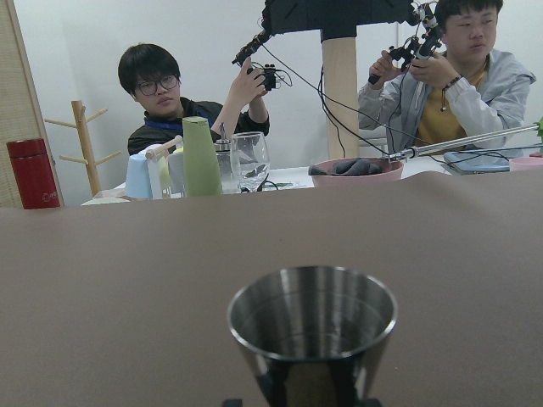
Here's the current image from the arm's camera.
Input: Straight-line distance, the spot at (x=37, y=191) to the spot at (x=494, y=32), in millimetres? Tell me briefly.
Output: I'd say 1416 millimetres.
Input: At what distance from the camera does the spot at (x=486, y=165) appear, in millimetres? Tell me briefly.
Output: Somewhere near 1028 millimetres.
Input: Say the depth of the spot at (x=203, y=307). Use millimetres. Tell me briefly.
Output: It's about 339 millimetres away.
